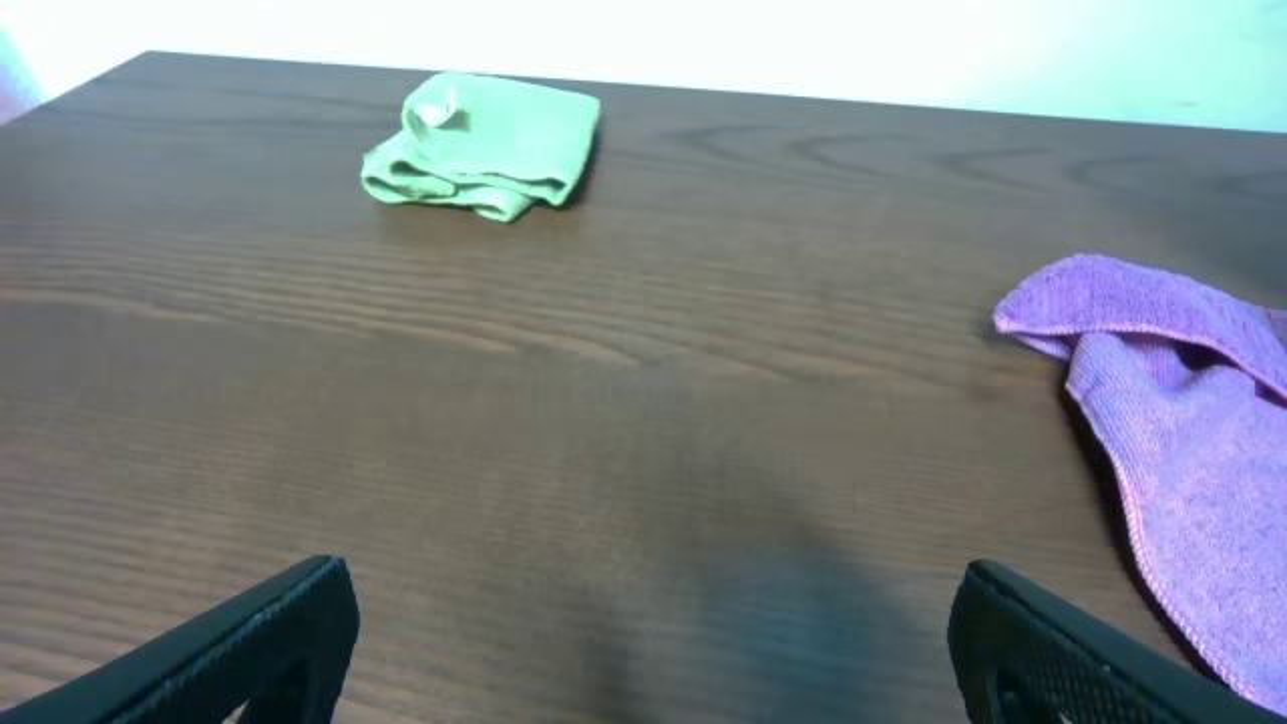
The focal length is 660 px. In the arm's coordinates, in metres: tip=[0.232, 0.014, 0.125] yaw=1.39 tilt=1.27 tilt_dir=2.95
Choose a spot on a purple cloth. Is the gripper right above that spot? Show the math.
Purple cloth: at (1173, 348)
Spot straight below the gripper: below the image
Offset right in the image ≈ 0.272 m
Offset up in the image ≈ 0.201 m
Image right, in the arm's axes = (cos(yaw), sin(yaw)) = (cos(1.39), sin(1.39)) = (0.180, 0.984)
Image up, in the arm's axes = (-sin(yaw), cos(yaw)) = (-0.984, 0.180)
Move = offset right × image right + offset up × image up = 0.272 × (0.180, 0.984) + 0.201 × (-0.984, 0.180) = (-0.149, 0.304) m
New position = tip + move = (0.232, 0.014) + (-0.149, 0.304) = (0.083, 0.318) m
Distance to move = √((-0.149)² + 0.304²) = 0.339 m
Lined up (within 0.02 m)? 0.339 ≥ 0.02, so no
